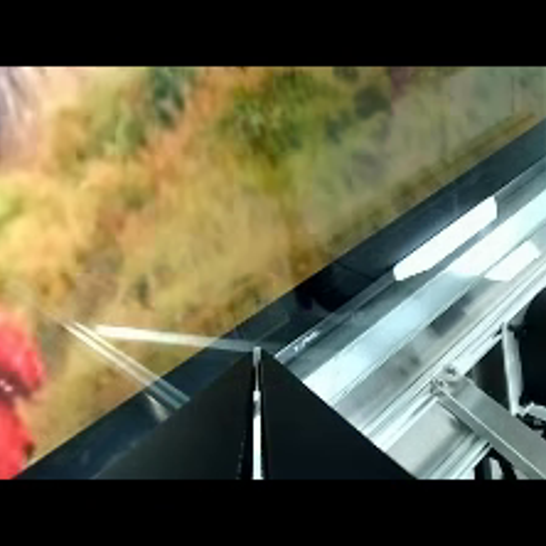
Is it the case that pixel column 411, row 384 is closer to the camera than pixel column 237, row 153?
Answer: no
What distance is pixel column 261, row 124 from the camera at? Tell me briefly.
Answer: Estimated at 0.416 m.
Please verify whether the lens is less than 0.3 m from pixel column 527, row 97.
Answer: no
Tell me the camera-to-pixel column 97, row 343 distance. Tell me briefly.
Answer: The depth is 0.367 m.
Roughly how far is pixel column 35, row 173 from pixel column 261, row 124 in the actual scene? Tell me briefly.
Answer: I get 0.164 m.
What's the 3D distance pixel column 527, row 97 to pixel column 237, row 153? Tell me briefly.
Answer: About 0.392 m.
